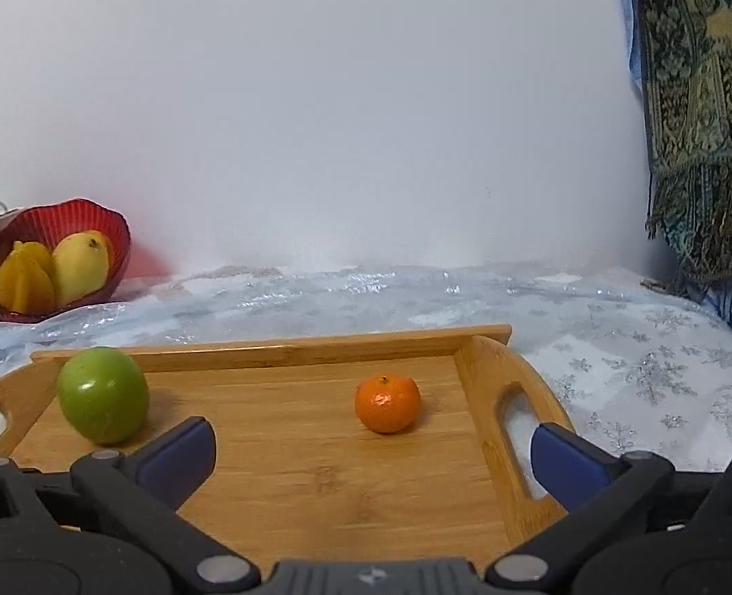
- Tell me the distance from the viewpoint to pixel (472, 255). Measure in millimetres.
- Estimated at 689 millimetres.
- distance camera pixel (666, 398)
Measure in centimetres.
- About 30.0 centimetres from the camera.
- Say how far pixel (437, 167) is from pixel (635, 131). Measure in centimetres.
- I get 29.0 centimetres.
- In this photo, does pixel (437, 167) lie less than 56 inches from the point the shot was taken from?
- yes
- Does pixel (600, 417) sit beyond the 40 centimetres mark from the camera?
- no
